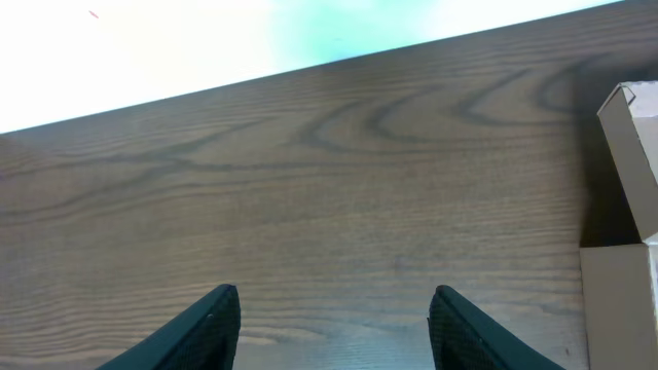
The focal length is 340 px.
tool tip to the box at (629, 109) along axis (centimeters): 22
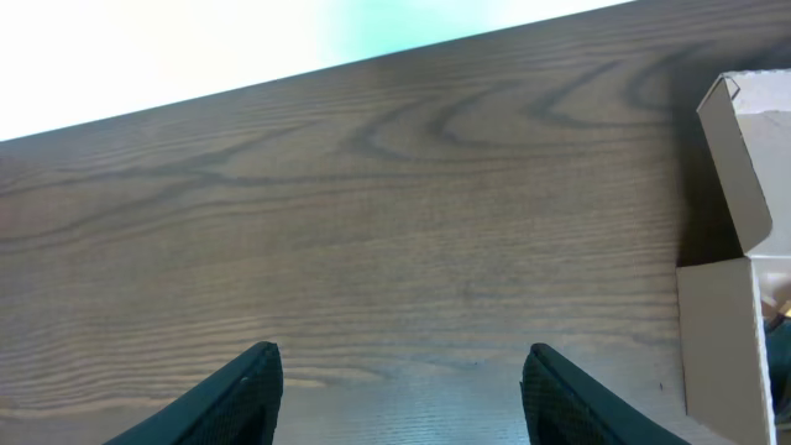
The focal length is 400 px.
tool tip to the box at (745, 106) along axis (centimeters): 26
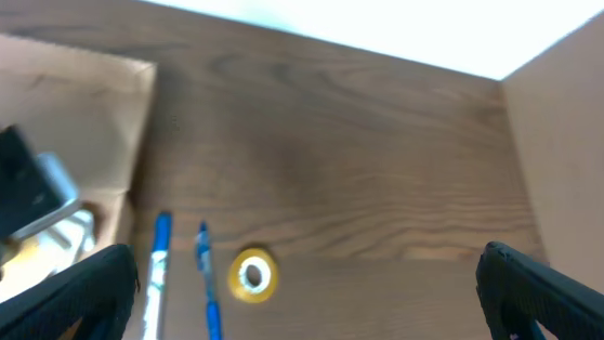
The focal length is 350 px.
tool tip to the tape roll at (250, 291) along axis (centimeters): 21
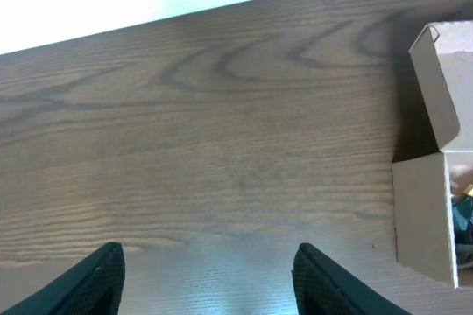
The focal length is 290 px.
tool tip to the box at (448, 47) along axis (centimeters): 28
